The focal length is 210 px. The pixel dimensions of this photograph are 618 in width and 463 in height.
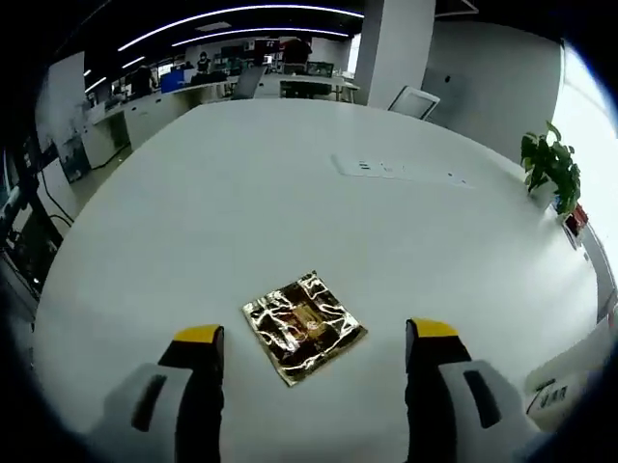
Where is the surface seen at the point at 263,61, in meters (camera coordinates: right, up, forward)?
(-0.949, 3.224, 2.782)

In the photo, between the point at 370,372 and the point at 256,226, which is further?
the point at 256,226

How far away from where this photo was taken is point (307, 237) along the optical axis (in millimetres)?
185

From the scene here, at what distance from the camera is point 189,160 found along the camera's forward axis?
0.910ft

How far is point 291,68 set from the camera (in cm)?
260.8

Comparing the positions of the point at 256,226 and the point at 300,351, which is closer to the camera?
the point at 300,351

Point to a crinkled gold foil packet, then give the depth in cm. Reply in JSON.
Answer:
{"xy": [303, 325], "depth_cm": 12.8}

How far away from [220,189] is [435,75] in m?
3.576

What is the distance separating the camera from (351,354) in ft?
0.380

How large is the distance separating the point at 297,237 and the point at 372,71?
102.67 inches

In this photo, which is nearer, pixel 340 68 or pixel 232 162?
pixel 232 162

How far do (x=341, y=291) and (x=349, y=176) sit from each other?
0.175 metres

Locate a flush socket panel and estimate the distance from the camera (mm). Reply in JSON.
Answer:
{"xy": [396, 171], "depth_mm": 302}

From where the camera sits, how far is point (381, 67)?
1738 millimetres

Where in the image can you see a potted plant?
[551,170]

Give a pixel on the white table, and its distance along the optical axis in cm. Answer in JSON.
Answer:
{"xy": [242, 193], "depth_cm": 22.3}

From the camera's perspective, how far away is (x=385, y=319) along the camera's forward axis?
0.135 meters

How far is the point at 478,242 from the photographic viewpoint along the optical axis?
0.204m

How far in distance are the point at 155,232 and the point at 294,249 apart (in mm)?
150

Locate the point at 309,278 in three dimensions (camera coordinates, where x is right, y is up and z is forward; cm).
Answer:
(-0.3, -3.7, 15.5)

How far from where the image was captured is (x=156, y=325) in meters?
0.108
